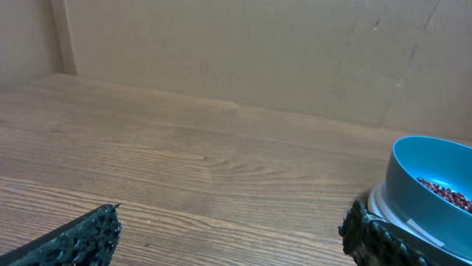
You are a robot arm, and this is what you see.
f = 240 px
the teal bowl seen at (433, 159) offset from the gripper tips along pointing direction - 22cm
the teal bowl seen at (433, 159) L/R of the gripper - right
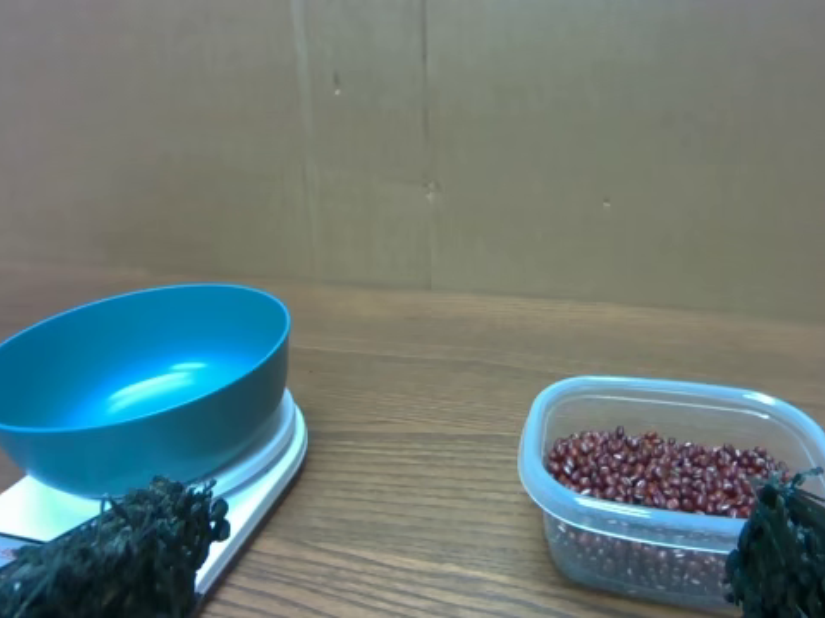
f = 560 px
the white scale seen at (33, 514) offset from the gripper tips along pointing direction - 16cm
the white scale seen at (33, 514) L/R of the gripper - left
